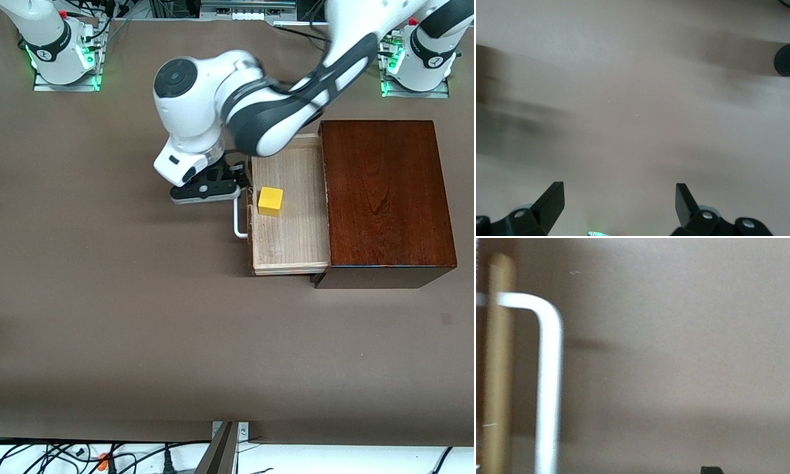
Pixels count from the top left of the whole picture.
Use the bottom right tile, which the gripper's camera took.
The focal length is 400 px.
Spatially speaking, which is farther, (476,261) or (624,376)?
(624,376)

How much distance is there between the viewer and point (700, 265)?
13.38 inches

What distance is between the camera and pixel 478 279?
183 mm

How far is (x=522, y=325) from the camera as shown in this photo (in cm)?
35.3

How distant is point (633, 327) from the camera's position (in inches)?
13.70

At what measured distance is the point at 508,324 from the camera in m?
0.21

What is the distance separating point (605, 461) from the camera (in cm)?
36.1

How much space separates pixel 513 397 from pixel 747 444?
21.0 centimetres

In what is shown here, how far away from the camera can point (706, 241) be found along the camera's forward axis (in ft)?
1.11

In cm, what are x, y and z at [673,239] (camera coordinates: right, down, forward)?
(3.5, -10.1, 33.9)

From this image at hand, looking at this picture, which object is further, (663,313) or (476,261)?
(663,313)

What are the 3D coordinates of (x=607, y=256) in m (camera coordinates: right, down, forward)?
(-0.023, -0.087, 0.343)

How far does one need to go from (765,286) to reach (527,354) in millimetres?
215

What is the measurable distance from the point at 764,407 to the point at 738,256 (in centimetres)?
13.0

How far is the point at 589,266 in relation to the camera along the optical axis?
0.34 m

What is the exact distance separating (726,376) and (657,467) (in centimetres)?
10.0

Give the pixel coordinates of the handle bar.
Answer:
(546, 381)

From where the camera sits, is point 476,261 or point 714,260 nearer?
point 476,261
